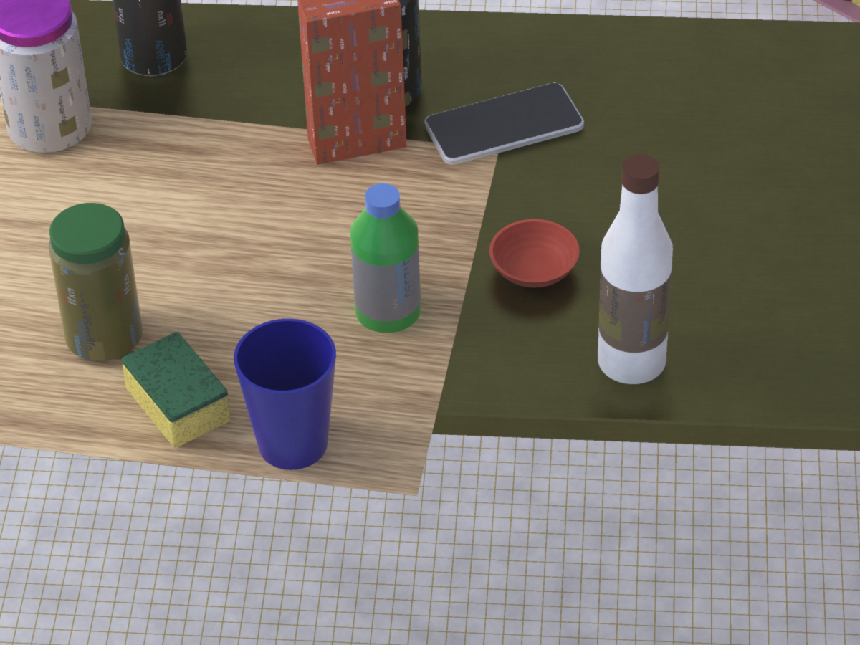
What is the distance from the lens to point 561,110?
8.390 feet

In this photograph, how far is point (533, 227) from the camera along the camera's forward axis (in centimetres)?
243.2

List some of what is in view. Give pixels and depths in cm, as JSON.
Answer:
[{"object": "box", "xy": [352, 77], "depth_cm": 245.7}, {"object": "bottle", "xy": [636, 280], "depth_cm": 222.7}]

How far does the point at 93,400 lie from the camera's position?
7.615ft

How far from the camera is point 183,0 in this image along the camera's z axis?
4.091 meters

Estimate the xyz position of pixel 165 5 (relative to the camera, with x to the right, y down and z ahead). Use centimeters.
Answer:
(-25.5, -30.5, 255.9)

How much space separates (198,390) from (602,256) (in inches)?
14.28

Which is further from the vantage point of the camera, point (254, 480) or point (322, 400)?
point (254, 480)

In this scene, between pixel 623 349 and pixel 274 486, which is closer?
pixel 623 349

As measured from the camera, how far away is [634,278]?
87.62 inches

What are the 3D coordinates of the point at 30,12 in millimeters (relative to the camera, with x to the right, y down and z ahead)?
(-370, -287, 2459)

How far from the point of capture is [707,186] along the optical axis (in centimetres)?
249.1

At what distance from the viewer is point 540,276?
240.9 cm

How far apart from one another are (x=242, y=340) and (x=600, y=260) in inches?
15.13

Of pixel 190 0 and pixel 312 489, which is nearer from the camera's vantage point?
pixel 312 489

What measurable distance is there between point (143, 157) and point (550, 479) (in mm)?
1032

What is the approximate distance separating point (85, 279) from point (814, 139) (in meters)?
0.724

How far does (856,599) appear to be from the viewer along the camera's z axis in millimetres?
3260
